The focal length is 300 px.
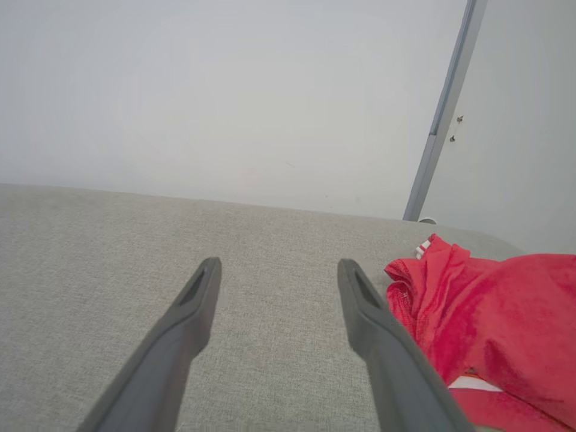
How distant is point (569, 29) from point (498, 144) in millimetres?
219

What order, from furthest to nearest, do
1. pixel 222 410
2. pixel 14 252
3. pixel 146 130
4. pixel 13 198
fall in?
pixel 146 130, pixel 13 198, pixel 14 252, pixel 222 410

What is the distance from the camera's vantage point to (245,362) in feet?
0.72

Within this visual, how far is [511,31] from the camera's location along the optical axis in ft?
1.66

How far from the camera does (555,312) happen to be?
0.23m

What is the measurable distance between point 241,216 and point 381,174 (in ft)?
1.04

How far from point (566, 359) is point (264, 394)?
0.21m

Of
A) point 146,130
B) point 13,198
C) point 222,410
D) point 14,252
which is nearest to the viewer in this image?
point 222,410

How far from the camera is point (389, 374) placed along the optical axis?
0.222 ft

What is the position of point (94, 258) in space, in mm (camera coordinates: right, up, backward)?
(-206, -46, -304)

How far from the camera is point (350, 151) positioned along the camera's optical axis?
569 mm

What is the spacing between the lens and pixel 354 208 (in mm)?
626

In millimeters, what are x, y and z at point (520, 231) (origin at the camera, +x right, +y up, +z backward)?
(545, -38, -702)

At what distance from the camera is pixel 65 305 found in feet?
0.82

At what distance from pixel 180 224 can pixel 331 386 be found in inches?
10.24

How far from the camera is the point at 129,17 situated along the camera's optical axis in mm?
456

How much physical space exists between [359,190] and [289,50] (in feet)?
0.95

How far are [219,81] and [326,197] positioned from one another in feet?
0.98

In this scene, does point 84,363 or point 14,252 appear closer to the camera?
point 84,363

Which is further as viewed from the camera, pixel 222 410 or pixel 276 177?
pixel 276 177

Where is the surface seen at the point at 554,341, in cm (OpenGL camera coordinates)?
(18.8, -8.8, -20.8)

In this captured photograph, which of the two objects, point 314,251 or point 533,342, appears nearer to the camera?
point 533,342

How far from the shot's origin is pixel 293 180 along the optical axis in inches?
23.80
